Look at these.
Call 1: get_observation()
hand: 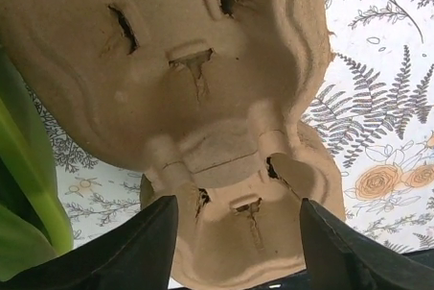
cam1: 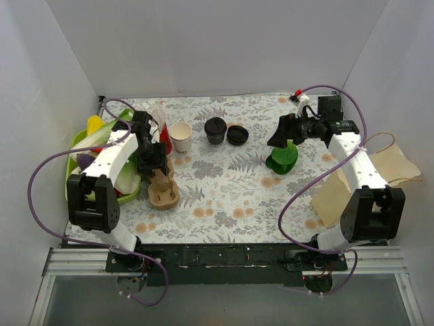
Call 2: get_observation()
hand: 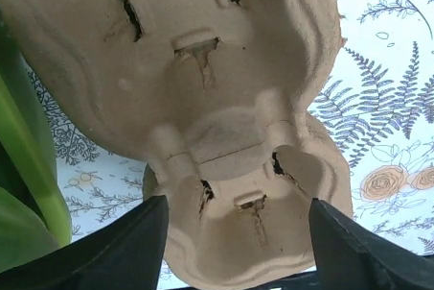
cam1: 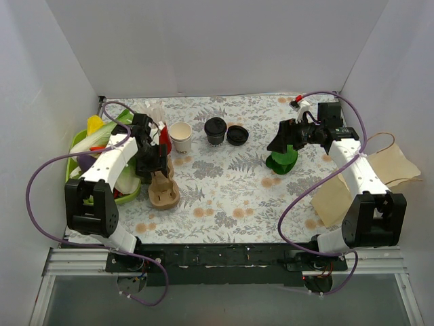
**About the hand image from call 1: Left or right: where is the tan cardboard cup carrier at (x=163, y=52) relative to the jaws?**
Confirmed: left.

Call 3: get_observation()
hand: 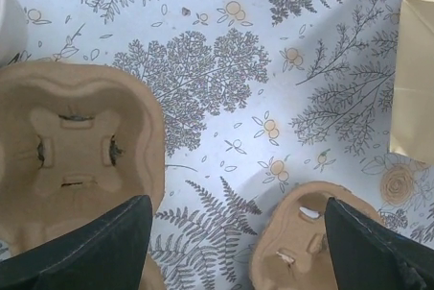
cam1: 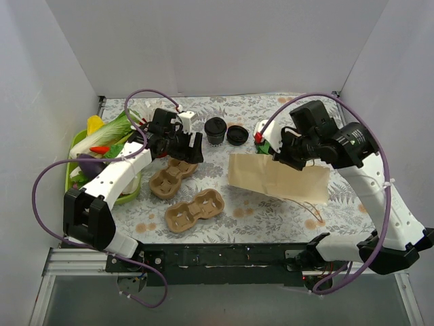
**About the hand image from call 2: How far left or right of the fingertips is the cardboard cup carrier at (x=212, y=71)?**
Something like 1.2 centimeters left.

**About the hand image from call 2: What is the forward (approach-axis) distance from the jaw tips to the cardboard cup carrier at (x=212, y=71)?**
I'd say 5.4 centimeters.

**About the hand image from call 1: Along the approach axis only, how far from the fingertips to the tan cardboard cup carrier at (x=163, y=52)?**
About 6.8 centimeters along the axis.

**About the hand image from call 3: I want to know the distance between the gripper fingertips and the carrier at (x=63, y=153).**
15.4 centimeters.

